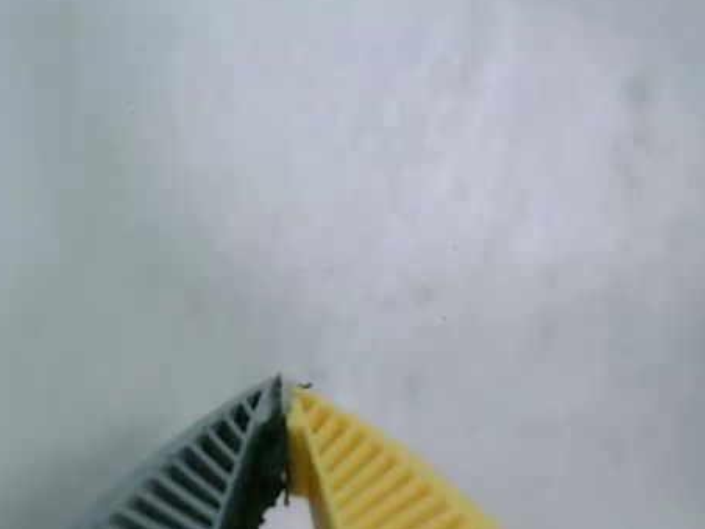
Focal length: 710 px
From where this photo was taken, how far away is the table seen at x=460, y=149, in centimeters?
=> About 16.2 cm
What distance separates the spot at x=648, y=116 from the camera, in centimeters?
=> About 16.2 cm
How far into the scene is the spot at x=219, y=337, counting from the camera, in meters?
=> About 0.156 m
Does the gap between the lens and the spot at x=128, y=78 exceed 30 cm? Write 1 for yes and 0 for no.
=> 0
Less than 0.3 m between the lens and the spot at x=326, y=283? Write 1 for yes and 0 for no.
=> 1
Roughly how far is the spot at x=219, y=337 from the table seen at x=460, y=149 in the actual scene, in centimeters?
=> About 6.9 cm
